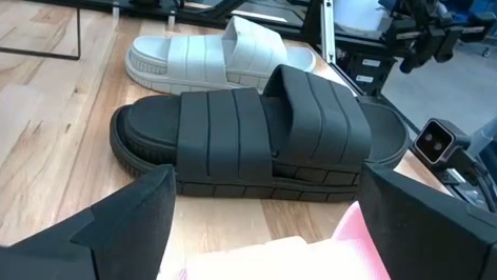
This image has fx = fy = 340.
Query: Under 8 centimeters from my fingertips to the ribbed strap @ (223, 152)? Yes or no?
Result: No.
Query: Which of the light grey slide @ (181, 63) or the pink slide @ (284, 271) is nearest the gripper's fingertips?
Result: pink slide
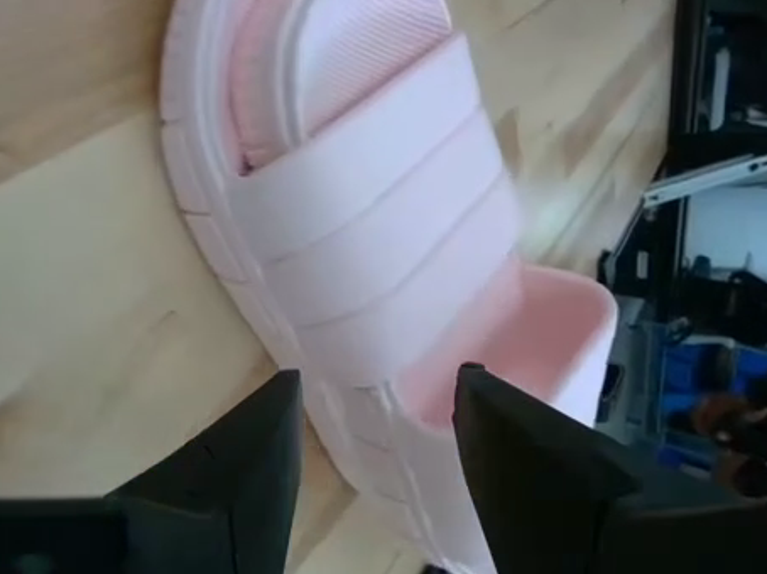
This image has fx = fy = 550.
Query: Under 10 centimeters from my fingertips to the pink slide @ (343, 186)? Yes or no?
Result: Yes.
